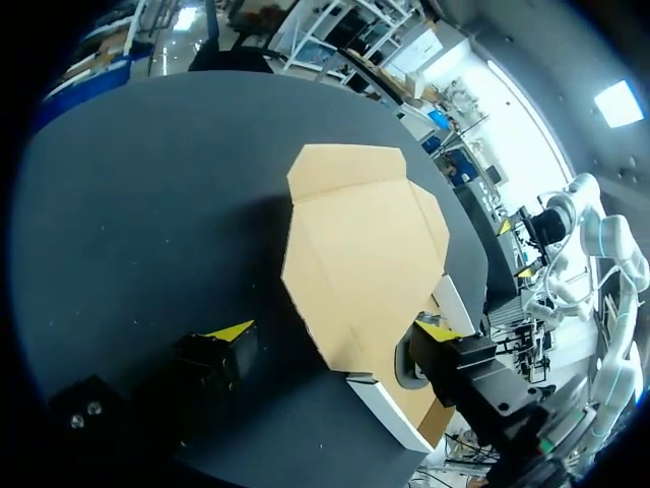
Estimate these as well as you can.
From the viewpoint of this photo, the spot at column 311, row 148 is 133 millimeters away.
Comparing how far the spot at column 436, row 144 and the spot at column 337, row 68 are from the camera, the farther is the spot at column 436, row 144.
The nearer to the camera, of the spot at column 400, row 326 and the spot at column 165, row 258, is the spot at column 165, row 258.
